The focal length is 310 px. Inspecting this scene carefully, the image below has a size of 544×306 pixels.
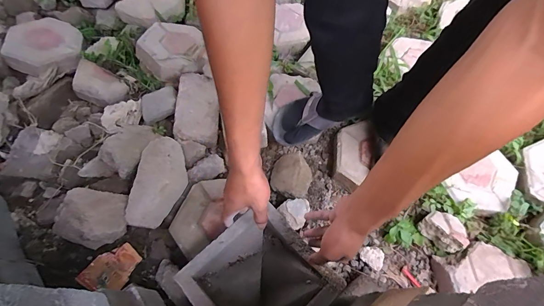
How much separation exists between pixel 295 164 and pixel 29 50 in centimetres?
79.9

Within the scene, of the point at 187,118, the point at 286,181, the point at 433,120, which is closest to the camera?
the point at 433,120

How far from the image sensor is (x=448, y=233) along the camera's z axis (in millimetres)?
652

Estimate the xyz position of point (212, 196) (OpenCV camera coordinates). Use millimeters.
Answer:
(-127, 94, 665)

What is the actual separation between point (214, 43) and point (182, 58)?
600 millimetres

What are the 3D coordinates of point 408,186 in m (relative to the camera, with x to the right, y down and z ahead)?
(0.139, 0.034, 0.316)

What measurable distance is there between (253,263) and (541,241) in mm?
627

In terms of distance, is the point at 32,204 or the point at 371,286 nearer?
the point at 371,286

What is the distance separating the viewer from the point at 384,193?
337mm

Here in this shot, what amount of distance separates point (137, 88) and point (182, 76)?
125 millimetres

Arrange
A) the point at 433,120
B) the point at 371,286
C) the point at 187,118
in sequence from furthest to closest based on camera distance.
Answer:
the point at 187,118 → the point at 371,286 → the point at 433,120

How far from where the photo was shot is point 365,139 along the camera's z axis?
2.439 ft

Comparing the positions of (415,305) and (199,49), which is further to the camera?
(199,49)

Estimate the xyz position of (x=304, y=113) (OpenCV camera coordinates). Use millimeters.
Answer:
(77, -94, 731)

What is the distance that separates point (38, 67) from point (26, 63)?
0.089 feet

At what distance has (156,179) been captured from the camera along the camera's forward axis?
63.6 centimetres

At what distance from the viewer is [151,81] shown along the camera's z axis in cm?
85.9

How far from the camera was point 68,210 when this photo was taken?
63.3 cm

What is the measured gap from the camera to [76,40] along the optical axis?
3.011 feet

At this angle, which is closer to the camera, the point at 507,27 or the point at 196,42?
the point at 507,27

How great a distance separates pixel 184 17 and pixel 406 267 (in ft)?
3.082

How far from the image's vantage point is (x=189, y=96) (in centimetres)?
80.6

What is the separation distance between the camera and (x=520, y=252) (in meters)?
0.683
